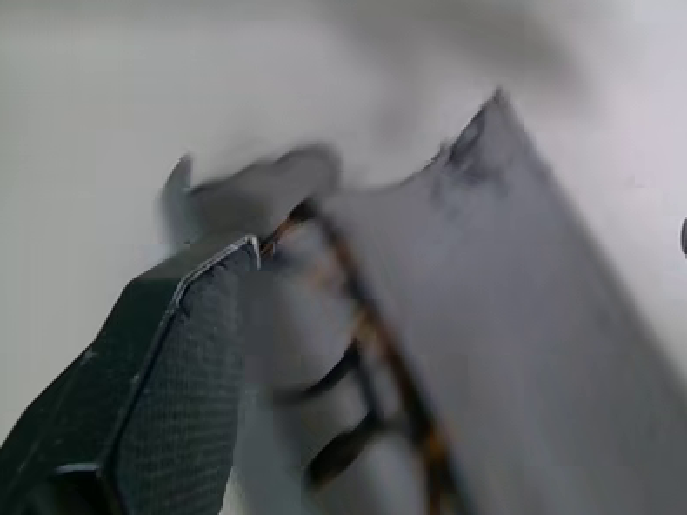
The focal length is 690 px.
> How far off is the point at (x=508, y=171) from the point at (x=362, y=188) (centimetres)? Answer in a sentence.
The real-world distance between the point at (x=362, y=188) and the point at (x=508, y=171) is approximately 5.6cm.
> Distance of the point at (x=480, y=216) from the lens (centimetres)? Answer in a sentence.
From the viewpoint of this photo, the point at (x=480, y=216) is 24.1cm away.
> What's the camera depth reading for the point at (x=508, y=171) (centimetres)? Tell me briefly.
The point at (x=508, y=171) is at a depth of 25.3cm.
> How far away does the point at (x=136, y=416) sit from the point where this was shot (centimetres)? Answer in a sentence.
The distance from the camera to the point at (x=136, y=416) is 6.5cm.
> What's the distance from my viewpoint to the point at (x=541, y=192) (centimetres)? Answer in a sentence.
The z-distance from the camera to the point at (x=541, y=192) is 24.7cm.
> Depth reading at the point at (x=362, y=188) (centimetres)? Tell me briefly.
The point at (x=362, y=188) sits 24.4cm from the camera.
> Guess how far the point at (x=39, y=461) is from the lens. I need it in centimetres. Answer in a sentence.
Relative to the camera, the point at (x=39, y=461) sits at a depth of 6.1cm.
> Estimate the distance from the camera to the point at (x=346, y=441). I need it in centimetres. Answer in a sentence.
In camera coordinates, the point at (x=346, y=441) has a depth of 19.7cm.
